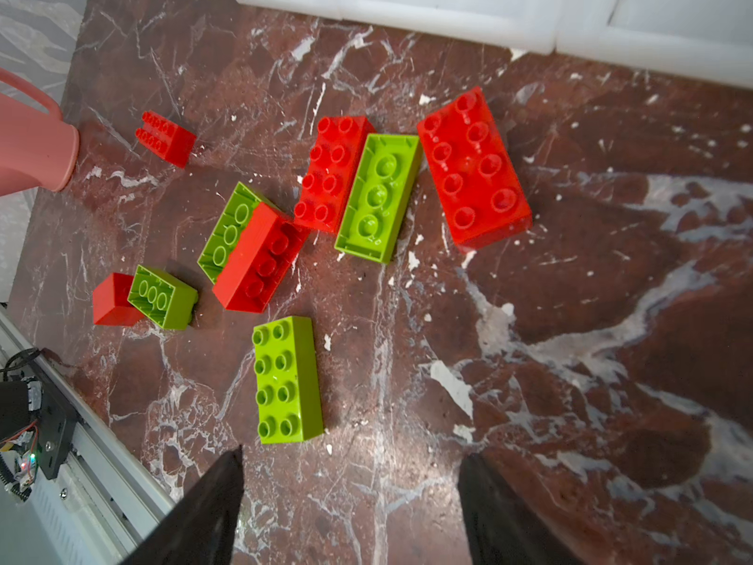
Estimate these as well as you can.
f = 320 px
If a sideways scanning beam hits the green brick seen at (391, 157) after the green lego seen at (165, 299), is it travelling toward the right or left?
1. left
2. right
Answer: 2. right
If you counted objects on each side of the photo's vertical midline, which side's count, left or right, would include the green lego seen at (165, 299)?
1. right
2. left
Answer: 2. left
